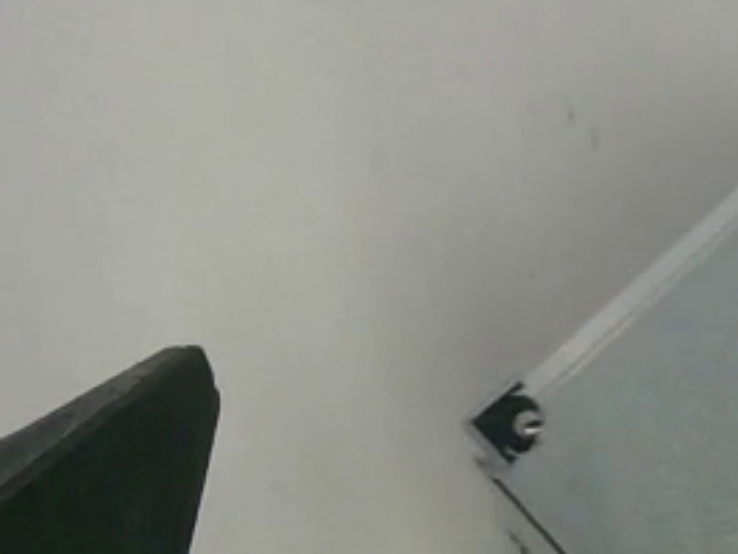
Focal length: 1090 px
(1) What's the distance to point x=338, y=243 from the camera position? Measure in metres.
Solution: Somewhere near 0.428 m.
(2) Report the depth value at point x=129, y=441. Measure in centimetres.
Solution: Point x=129, y=441 sits about 12.4 cm away.
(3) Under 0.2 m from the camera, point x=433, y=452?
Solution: No
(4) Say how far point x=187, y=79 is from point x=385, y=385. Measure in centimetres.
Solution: 16.1 cm or so.
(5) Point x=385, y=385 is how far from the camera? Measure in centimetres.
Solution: It's 40.4 cm away.
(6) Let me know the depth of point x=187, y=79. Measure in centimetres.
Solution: Point x=187, y=79 sits about 46.9 cm away.
